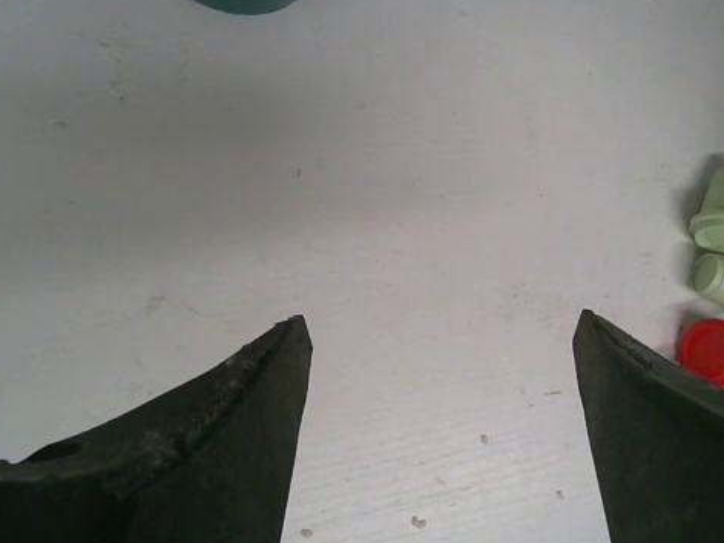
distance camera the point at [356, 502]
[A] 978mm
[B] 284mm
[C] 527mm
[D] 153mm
B

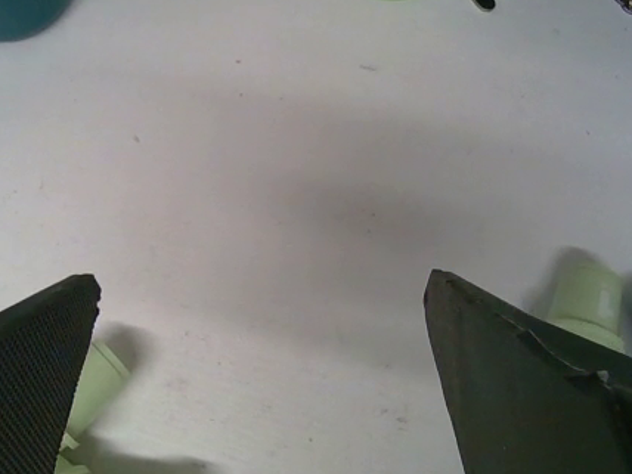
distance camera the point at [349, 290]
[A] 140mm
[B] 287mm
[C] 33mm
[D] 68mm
B

